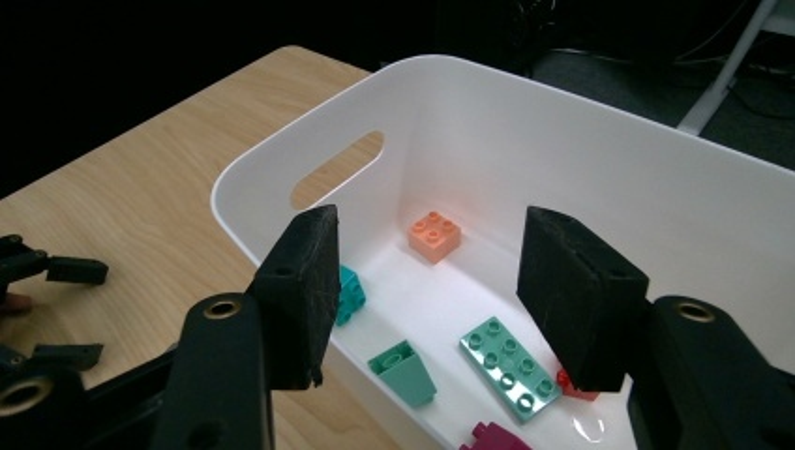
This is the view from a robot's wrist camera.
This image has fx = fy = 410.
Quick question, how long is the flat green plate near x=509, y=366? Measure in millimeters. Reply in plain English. A ruler laid along the flat green plate near x=509, y=366 would read about 64 millimeters.
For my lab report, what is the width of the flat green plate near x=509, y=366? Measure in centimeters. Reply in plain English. The flat green plate near x=509, y=366 measures 3.3 centimeters across.
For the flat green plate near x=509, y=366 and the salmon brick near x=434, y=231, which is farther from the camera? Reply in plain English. From the camera's viewpoint, the farther of the flat green plate near x=509, y=366 and the salmon brick near x=434, y=231 is the salmon brick.
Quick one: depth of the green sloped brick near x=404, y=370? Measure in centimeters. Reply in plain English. Seen from the camera, the green sloped brick near x=404, y=370 lies at a depth of 26.1 centimeters.
